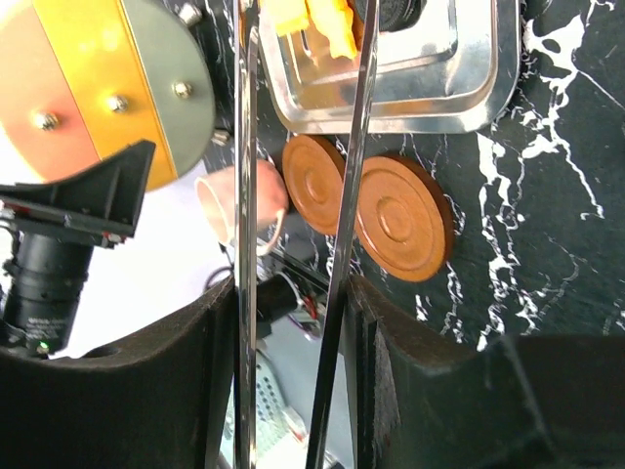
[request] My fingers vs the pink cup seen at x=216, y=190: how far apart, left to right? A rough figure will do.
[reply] Around 10 cm to the left.
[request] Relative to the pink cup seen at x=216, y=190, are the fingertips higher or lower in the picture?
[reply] In the picture, the fingertips appear lower than the pink cup seen at x=216, y=190.
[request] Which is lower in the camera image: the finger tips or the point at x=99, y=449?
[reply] In the camera image, the point at x=99, y=449 appears lower than the finger tips.
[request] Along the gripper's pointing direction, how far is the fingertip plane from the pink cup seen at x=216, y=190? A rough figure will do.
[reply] Around 23 cm to go.
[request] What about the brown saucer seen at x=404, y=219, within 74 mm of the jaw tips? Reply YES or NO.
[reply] NO.
